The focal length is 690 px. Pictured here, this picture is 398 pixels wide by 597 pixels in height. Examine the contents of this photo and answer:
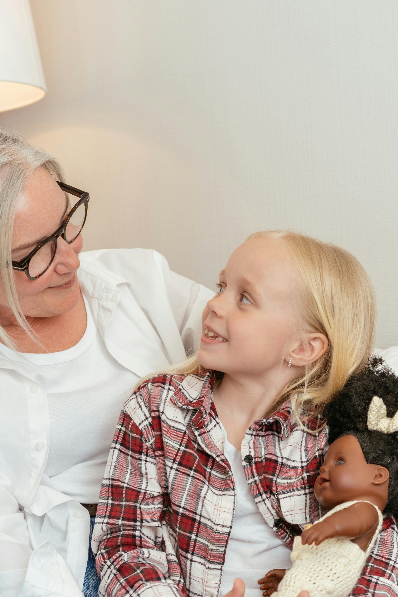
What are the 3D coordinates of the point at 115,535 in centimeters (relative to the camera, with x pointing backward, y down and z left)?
(-99, 35, 12)

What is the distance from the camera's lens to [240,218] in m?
1.54

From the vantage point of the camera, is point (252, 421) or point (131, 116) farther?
point (131, 116)

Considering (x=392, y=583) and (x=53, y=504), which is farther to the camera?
(x=53, y=504)

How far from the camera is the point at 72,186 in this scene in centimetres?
133

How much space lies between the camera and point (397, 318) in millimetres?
1337

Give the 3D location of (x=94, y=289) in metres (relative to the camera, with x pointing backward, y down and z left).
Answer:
(-1.26, -0.02, 0.19)

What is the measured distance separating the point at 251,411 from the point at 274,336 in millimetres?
131

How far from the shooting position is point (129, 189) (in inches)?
69.4

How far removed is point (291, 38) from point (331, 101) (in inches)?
6.4

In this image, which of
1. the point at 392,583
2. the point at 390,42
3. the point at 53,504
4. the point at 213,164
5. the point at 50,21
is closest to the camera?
the point at 392,583

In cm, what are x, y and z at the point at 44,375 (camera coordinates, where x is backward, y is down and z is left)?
(-113, 13, 26)

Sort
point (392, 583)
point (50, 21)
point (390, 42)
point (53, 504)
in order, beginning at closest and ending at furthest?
point (392, 583) → point (53, 504) → point (390, 42) → point (50, 21)

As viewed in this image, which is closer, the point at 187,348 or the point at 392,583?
the point at 392,583

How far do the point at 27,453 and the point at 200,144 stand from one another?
32.8 inches

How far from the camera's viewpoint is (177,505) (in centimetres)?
100

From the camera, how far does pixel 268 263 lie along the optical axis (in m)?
1.04

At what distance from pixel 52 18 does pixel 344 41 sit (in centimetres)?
90

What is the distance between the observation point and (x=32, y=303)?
3.63 ft

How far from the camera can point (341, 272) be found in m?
1.09

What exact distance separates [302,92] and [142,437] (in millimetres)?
798

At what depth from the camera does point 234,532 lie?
1006 mm

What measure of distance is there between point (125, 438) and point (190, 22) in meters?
1.01
